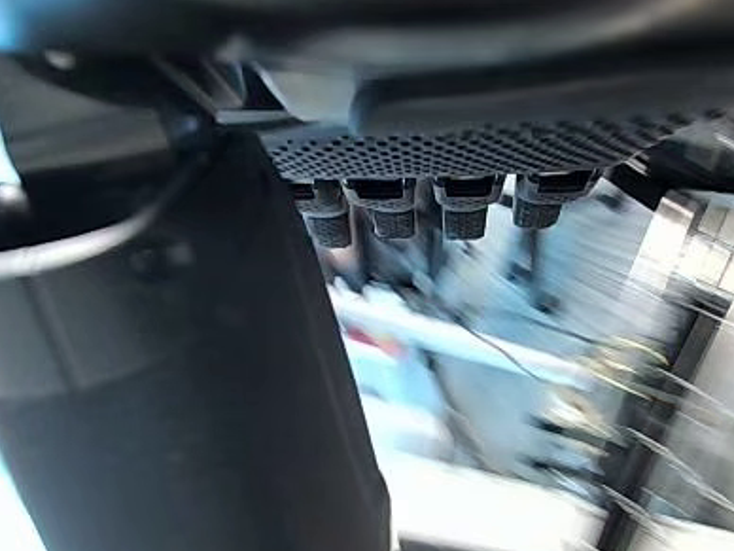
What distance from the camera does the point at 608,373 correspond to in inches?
16.24

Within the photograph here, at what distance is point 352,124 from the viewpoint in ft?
0.215

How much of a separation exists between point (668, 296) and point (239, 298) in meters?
0.394

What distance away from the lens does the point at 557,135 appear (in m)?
0.070

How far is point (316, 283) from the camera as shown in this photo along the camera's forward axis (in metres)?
0.065

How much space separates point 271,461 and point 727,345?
379 millimetres

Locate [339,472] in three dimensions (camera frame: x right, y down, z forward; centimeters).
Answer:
(-0.3, 2.3, 6.5)

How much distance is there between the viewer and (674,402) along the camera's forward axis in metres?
0.378

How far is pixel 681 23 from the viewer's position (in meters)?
0.049

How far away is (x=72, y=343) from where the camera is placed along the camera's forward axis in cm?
5.0

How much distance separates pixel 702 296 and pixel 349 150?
36.3cm

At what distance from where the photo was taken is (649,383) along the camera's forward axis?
0.391 meters

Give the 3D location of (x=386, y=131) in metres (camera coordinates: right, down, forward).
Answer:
(0.002, -0.016, 0.067)

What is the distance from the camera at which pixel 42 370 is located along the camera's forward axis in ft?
0.165

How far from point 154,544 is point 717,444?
0.398 metres

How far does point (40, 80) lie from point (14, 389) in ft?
0.085

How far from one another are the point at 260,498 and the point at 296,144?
43mm

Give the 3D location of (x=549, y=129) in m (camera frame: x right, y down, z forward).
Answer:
(0.021, -0.017, 0.067)

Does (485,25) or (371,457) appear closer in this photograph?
(485,25)

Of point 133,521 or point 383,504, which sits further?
point 383,504

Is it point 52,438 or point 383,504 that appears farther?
point 383,504
